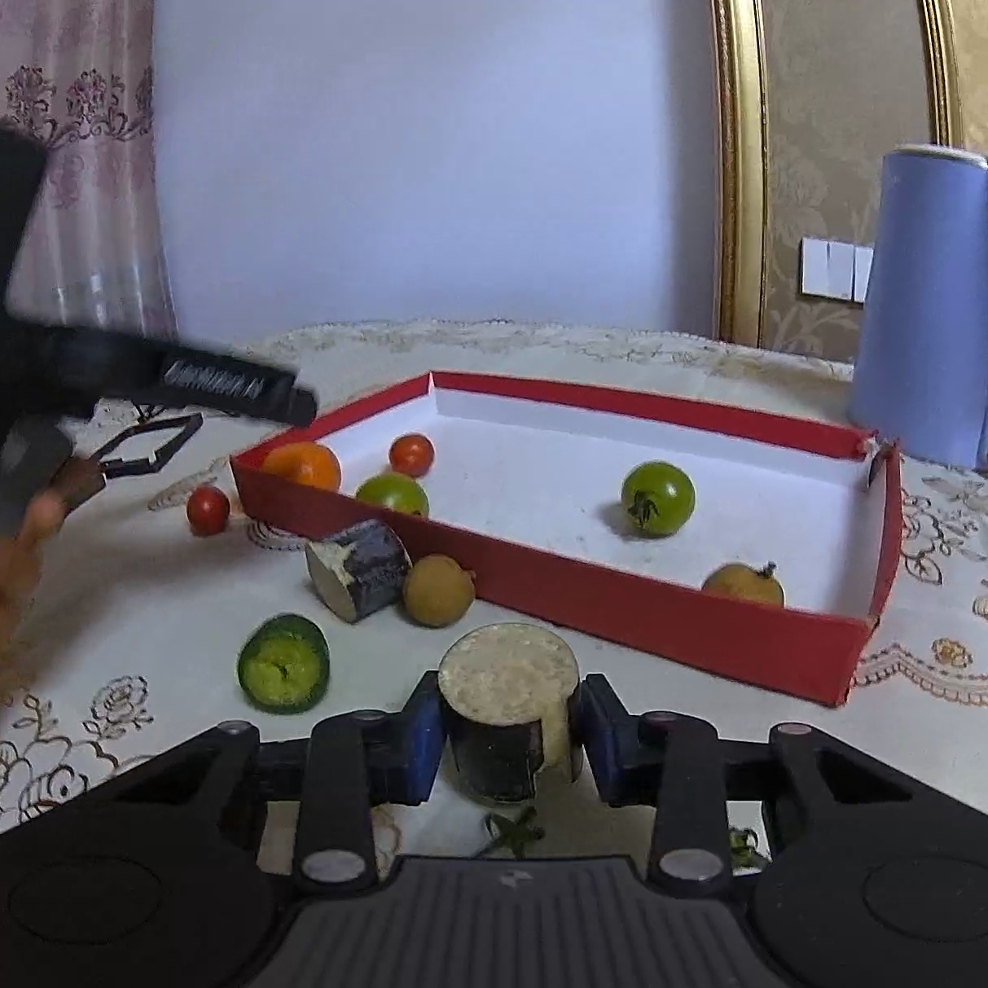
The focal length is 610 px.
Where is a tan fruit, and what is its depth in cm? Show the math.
Pixel: (436, 588)
Endpoints: (414, 619), (459, 565)
Size in the image = √((459 - 414)² + (619 - 565)²) = 70 px
Actual size ≈ 2.7 cm
Depth = focal length · actual size / size in the image = 610 · 2.7 / 70 = 23.5 cm
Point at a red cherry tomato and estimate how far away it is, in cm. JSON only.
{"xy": [205, 507], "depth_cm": 30.3}
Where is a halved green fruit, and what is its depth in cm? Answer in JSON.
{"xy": [283, 669], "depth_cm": 18.5}
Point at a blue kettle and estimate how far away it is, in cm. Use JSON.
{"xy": [952, 360], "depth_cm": 33.2}
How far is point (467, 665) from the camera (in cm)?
13.0
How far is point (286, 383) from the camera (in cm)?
17.1
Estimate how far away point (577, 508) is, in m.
0.311
